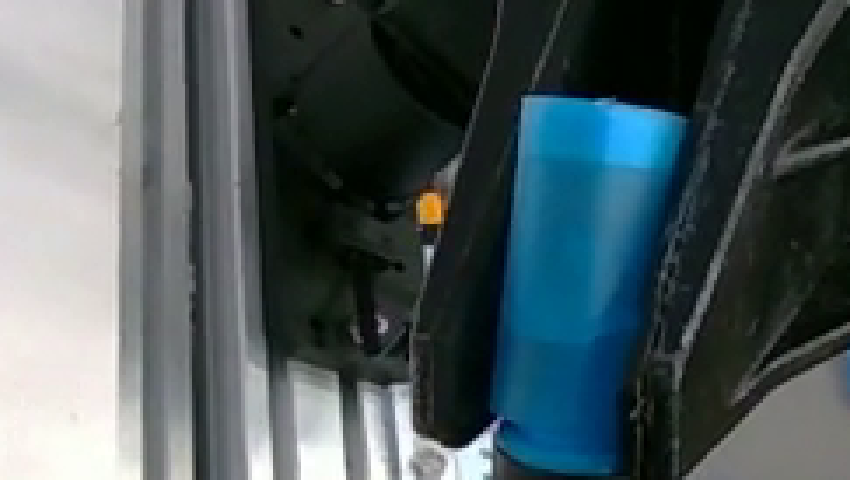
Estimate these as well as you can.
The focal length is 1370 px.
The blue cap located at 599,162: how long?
roughly 34mm

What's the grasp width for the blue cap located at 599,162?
roughly 13mm

